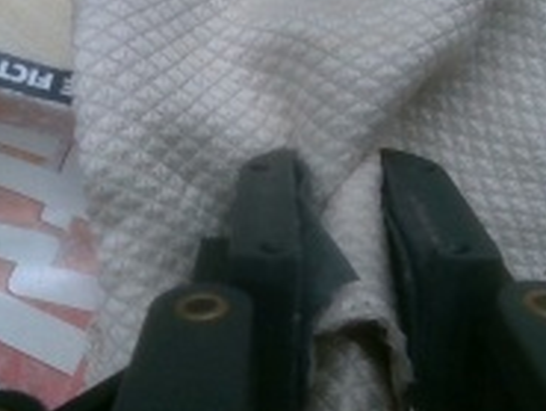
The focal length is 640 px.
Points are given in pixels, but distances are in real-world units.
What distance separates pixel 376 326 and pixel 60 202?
0.224 ft

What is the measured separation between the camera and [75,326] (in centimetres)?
10.3

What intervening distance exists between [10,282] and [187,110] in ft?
0.174

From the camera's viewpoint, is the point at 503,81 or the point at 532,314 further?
the point at 503,81

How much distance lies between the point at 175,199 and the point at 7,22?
0.064 meters

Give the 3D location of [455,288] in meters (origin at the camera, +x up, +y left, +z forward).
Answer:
(-0.009, -0.021, 0.073)

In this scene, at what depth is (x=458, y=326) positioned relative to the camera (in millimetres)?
74

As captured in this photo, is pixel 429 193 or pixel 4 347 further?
pixel 4 347

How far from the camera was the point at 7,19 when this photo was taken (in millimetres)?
128

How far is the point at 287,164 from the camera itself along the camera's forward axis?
0.091 meters

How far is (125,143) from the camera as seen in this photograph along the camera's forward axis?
0.295 feet

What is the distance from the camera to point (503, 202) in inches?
4.08

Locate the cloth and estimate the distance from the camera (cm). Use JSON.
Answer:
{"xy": [317, 72], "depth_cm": 9.1}

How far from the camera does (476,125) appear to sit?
0.103 meters

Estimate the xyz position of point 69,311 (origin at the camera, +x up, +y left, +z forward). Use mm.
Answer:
(-17, 33, 105)

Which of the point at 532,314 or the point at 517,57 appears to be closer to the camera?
the point at 532,314

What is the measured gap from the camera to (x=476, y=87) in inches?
4.05
